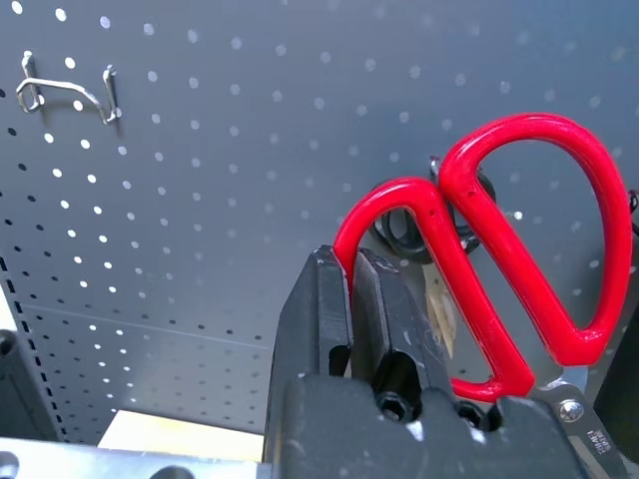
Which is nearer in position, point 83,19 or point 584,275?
point 83,19

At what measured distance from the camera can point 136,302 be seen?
12.61 inches

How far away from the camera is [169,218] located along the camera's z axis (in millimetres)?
272

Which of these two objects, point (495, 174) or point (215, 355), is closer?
point (495, 174)

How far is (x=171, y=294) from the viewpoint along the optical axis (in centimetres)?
31.0

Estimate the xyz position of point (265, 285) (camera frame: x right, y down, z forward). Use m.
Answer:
(-0.039, 0.033, 0.295)

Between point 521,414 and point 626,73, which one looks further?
point 626,73

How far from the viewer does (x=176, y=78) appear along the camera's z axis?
0.724 feet

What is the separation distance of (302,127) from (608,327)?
6.85 inches

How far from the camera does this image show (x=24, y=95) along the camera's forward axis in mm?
236

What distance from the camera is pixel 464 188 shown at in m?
0.100

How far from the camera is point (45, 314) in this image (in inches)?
13.46

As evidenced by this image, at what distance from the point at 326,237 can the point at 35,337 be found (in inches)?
11.71

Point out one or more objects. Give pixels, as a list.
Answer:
- bare wire hook (50, 83)

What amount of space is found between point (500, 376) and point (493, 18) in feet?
0.549

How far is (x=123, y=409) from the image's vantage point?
0.405 m

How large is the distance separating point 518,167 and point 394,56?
9.5 cm

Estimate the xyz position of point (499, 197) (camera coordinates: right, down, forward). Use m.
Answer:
(0.109, -0.026, 0.235)
